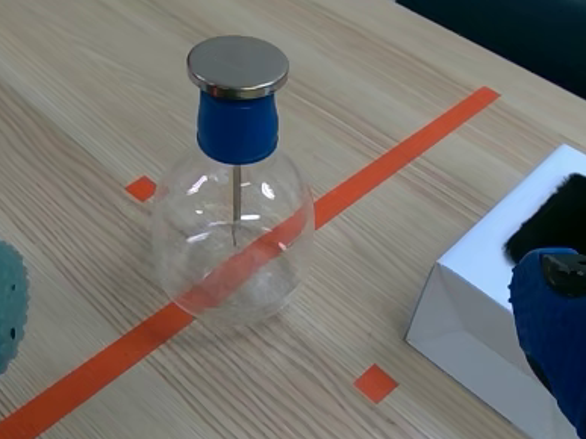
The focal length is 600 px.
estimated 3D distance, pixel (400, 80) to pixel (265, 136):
308mm
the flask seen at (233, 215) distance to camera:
308mm
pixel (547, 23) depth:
632mm
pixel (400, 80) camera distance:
567mm
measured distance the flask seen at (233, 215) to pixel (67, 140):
223mm
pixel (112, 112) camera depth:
496mm
